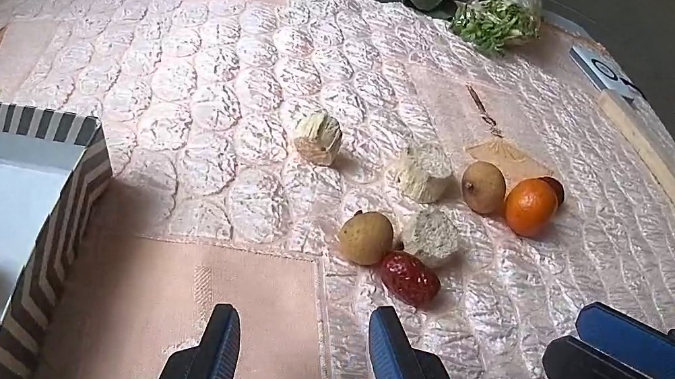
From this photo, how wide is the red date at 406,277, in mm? Around 19 millimeters.
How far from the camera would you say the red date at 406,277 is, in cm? Around 17.0 centimeters.
